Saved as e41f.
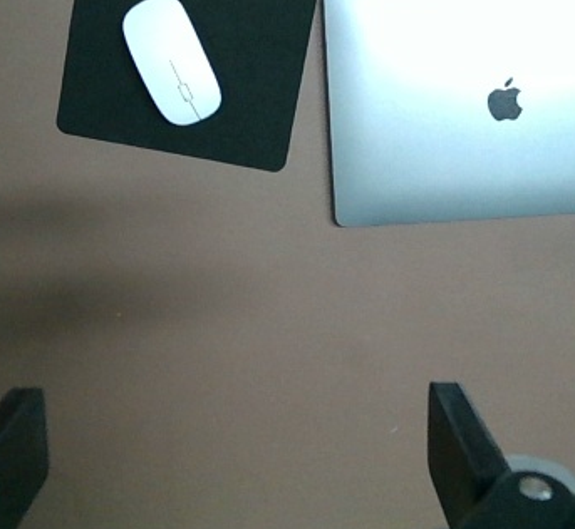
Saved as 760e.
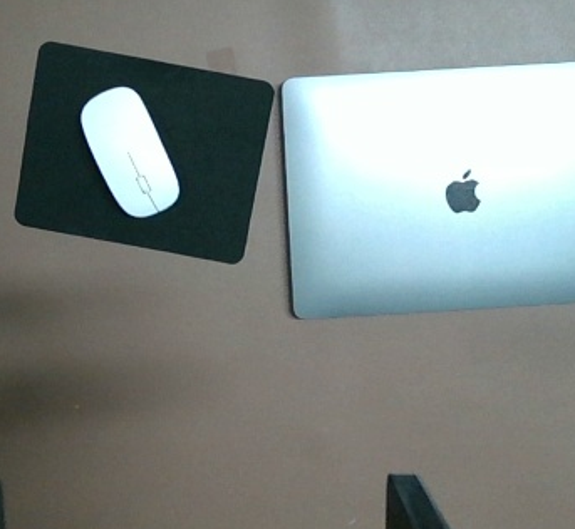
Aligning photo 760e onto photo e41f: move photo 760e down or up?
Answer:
up
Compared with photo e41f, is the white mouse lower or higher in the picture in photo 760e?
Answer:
lower
